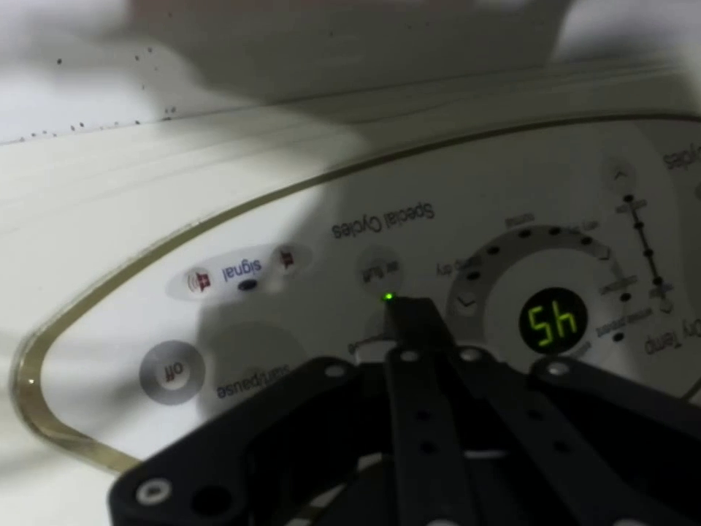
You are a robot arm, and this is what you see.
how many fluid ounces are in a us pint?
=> 16 fluid ounces
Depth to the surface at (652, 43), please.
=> 27 centimeters
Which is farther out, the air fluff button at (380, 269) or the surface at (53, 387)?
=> the air fluff button at (380, 269)
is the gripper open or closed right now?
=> it looks closed, with its fingers brought together at the tip.
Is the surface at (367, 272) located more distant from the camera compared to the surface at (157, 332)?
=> yes
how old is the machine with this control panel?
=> can't tell from the photo
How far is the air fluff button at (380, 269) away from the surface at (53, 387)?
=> 11 centimeters
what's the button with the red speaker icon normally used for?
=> adjusting the signal sound
